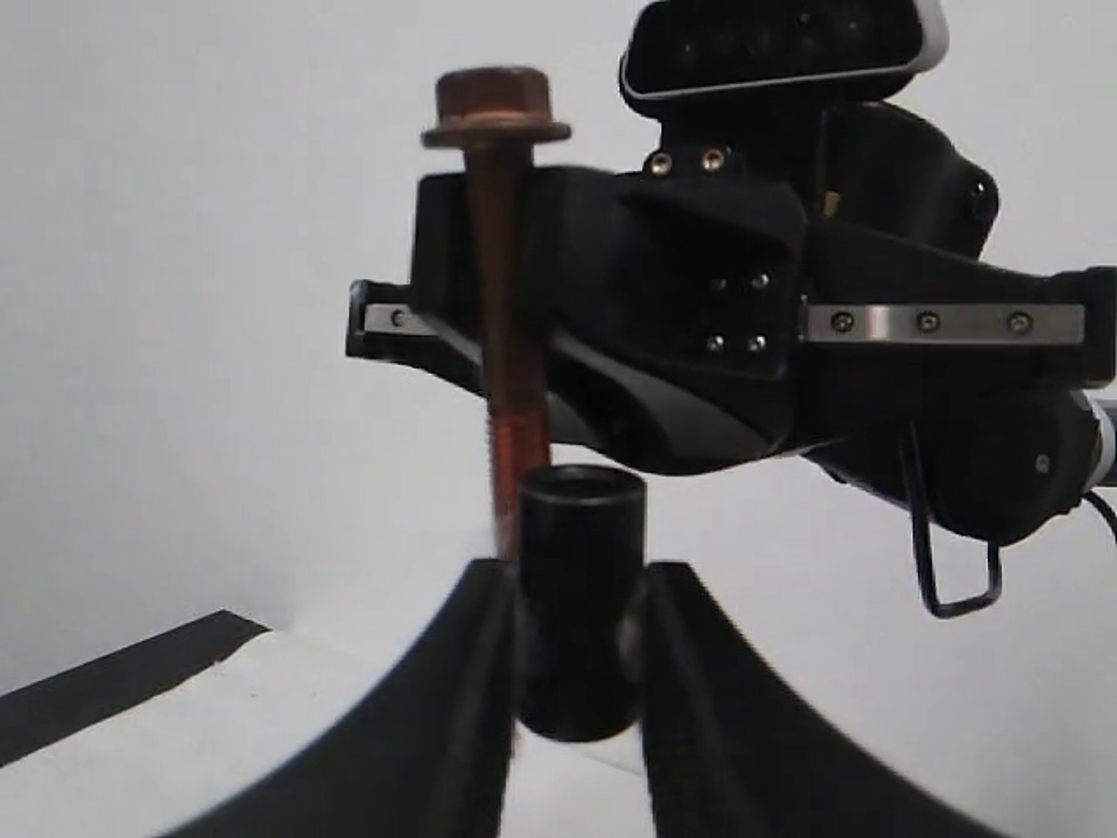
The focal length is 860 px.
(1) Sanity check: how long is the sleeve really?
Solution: It comes to about 34 millimeters.
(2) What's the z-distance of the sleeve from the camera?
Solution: Depth: 104 millimeters.
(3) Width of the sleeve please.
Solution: Roughly 14 millimeters.
